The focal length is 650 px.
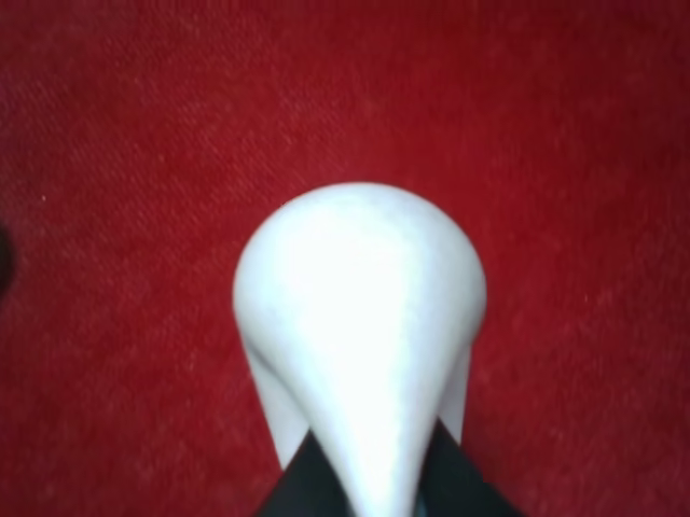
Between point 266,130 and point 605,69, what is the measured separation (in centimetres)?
13.6

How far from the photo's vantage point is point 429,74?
26.0 cm

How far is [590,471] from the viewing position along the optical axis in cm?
25.7

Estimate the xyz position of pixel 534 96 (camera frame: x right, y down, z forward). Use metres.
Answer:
(0.074, -0.064, 0.261)

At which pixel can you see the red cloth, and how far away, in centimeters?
(130, 129), 25.8 centimeters

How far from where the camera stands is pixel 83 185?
25.8 centimetres

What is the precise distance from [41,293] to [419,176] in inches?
6.06

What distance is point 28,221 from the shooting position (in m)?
0.257

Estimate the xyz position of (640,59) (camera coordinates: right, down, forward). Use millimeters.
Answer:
(116, -79, 262)

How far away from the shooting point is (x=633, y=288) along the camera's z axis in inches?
10.19

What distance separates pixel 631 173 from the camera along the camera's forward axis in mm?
260

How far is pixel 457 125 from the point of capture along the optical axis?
26.0 centimetres

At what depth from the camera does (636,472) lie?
25.7 centimetres

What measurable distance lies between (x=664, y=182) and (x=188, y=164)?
0.613 feet

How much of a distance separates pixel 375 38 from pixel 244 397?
15.1cm
